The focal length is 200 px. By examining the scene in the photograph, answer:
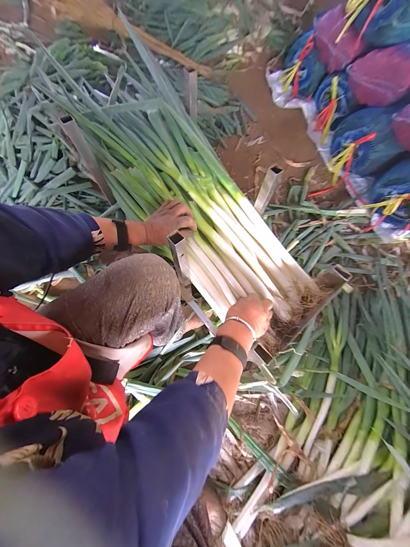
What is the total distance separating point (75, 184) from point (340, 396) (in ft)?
3.993

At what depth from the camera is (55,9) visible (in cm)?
125.3

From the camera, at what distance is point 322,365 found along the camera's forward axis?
0.685 m

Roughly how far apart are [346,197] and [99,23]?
191.4cm

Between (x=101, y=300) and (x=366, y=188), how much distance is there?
1.302 m

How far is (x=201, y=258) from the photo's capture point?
0.506 meters

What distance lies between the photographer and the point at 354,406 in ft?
2.078

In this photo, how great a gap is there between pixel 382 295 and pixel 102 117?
114.0cm

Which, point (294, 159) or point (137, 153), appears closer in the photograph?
point (137, 153)

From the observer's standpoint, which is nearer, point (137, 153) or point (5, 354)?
point (5, 354)

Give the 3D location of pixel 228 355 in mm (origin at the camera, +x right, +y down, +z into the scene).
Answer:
(35, 123, 297)

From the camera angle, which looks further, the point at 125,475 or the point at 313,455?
the point at 313,455

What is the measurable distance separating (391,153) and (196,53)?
1270mm

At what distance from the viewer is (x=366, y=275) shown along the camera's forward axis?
858mm

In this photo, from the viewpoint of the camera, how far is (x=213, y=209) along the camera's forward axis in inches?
20.47

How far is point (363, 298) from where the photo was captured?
2.703ft

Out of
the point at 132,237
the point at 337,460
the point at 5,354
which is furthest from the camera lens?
the point at 337,460

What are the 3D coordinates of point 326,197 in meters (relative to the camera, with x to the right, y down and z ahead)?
(0.607, -0.381, 0.984)

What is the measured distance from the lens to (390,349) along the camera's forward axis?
0.638m

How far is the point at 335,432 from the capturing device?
2.010 feet

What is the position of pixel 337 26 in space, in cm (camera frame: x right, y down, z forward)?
(57.7, -107.4, 85.7)

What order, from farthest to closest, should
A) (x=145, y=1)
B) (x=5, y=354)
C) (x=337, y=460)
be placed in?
(x=145, y=1) → (x=337, y=460) → (x=5, y=354)

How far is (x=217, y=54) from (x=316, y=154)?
841mm
